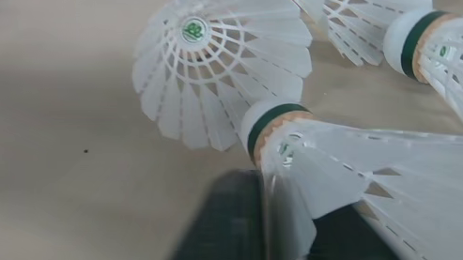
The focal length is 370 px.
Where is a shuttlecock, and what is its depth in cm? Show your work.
Pixel: (223, 47)
Edges: (144, 110), (295, 5)
Size in the image = sqrt((295 - 144)^2 + (110 - 5)^2) = 184 px
Physical size ≈ 7.2 cm
Depth = focal length * physical size / size in the image = 370 * 7.2 / 184 = 14.5 cm
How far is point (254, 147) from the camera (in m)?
0.124
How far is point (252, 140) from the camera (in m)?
0.127
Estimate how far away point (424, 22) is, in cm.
13.5
